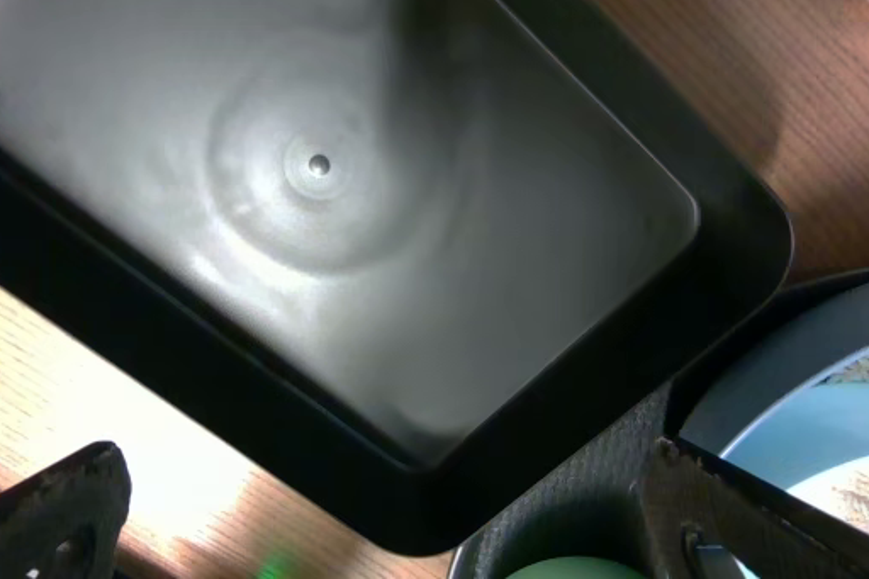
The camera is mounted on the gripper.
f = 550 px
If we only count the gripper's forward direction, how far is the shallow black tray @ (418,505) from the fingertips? 10.1 cm
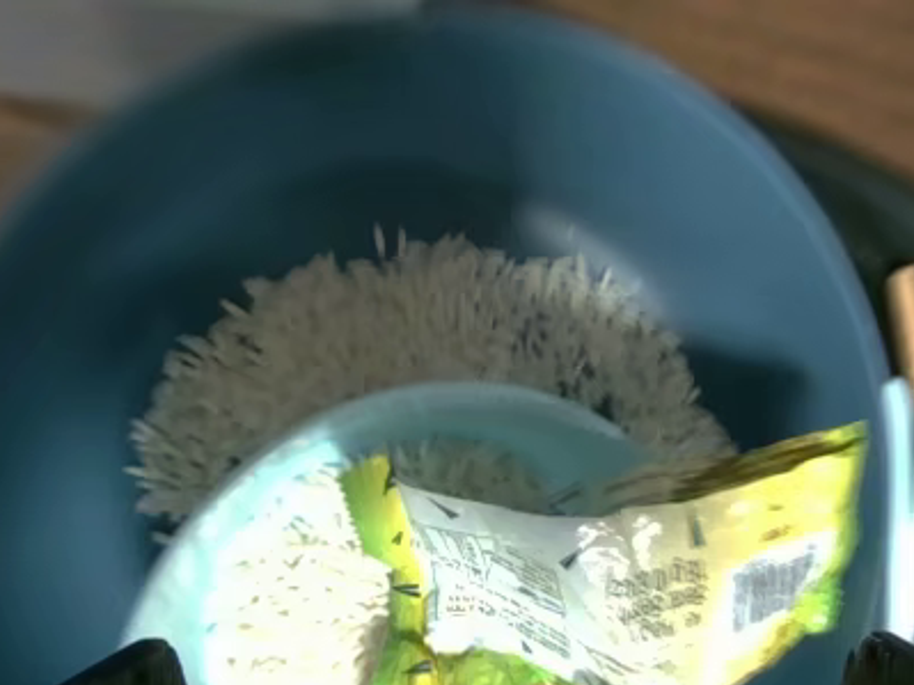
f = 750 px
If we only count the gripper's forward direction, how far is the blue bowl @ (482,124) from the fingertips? 9.9 cm
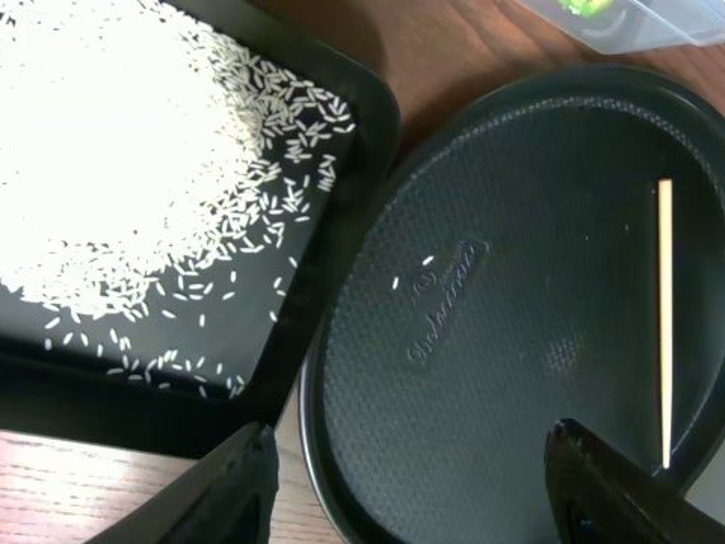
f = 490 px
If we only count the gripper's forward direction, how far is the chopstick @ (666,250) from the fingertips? 24.6 cm
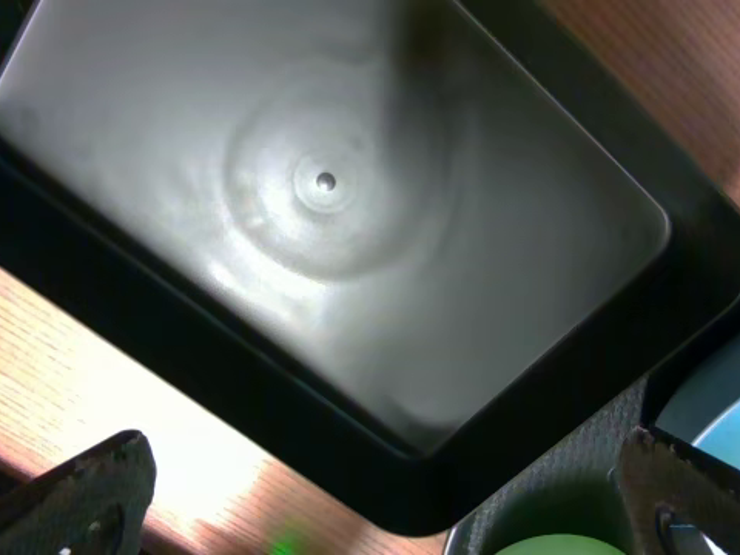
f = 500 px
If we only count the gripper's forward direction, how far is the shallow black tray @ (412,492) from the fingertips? 9.8 cm
